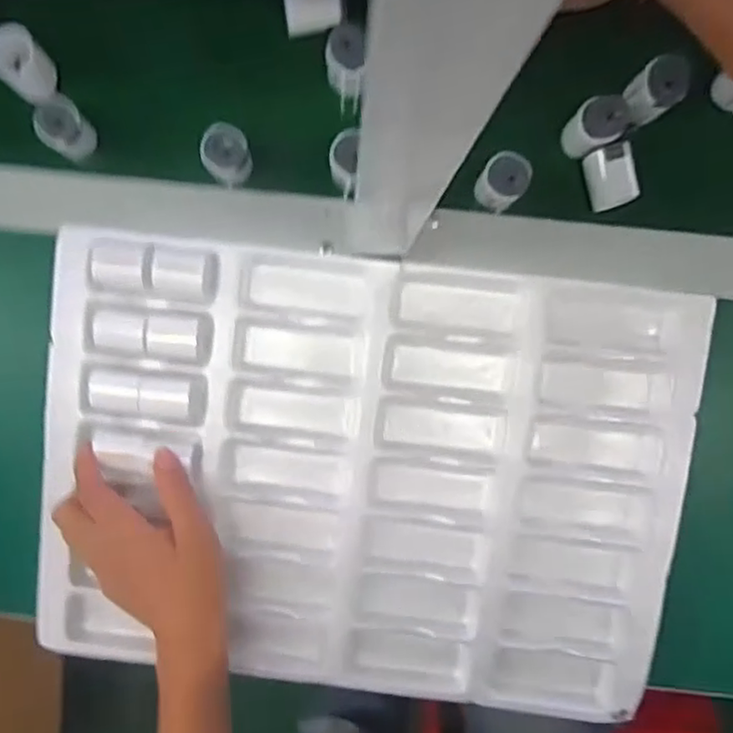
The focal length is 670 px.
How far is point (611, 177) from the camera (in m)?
0.454
